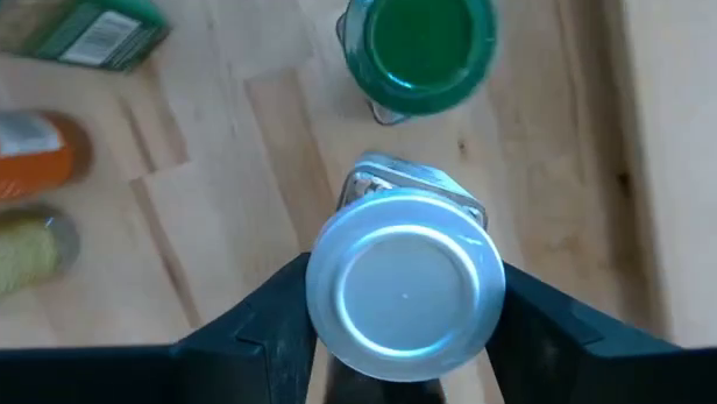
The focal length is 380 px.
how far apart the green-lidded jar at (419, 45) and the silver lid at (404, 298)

Approx. 7.1 cm

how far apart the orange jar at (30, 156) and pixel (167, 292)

Approx. 10.8 cm

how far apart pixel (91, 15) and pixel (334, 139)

Approx. 12.2 cm

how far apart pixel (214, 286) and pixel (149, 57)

Approx. 14.1 cm

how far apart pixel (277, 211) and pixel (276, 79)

Approx. 7.7 cm

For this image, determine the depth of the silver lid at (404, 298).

Approx. 8.1 cm

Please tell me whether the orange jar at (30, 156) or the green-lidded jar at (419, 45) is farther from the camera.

The orange jar

